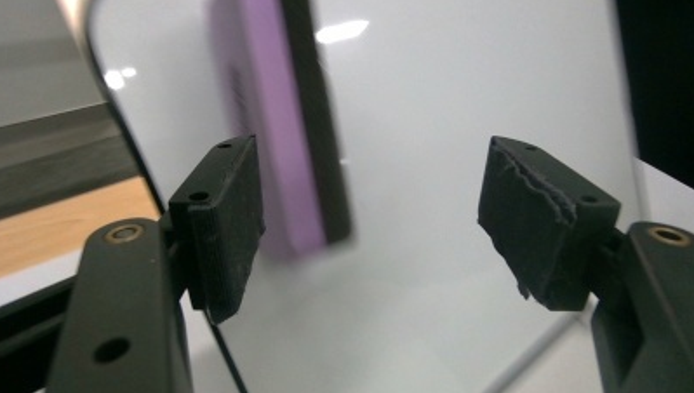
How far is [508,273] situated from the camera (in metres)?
0.266

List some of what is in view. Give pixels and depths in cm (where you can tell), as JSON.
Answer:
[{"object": "eraser", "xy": [277, 120]}, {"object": "board", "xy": [468, 77], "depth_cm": 24.6}]

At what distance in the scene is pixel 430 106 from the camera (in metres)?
0.230

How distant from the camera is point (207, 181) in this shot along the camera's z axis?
0.272 ft

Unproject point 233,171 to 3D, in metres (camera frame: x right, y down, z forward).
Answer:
(-0.026, -0.006, 0.088)

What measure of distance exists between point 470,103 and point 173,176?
0.185 meters

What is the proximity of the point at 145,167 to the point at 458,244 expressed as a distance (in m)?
0.181

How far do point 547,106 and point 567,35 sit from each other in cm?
6.4

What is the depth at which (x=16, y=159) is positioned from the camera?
1245 millimetres

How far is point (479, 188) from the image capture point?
25.1 cm

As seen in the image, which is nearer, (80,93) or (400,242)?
(400,242)

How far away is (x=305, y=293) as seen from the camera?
7.46 inches

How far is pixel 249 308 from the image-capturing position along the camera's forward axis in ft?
0.576

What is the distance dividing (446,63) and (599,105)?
180 millimetres

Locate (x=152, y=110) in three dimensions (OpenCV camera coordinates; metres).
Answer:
(-0.080, -0.036, 0.156)

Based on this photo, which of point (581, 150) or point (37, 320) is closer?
point (37, 320)

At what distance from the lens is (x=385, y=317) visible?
21.3 centimetres

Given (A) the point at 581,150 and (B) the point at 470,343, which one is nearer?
(B) the point at 470,343
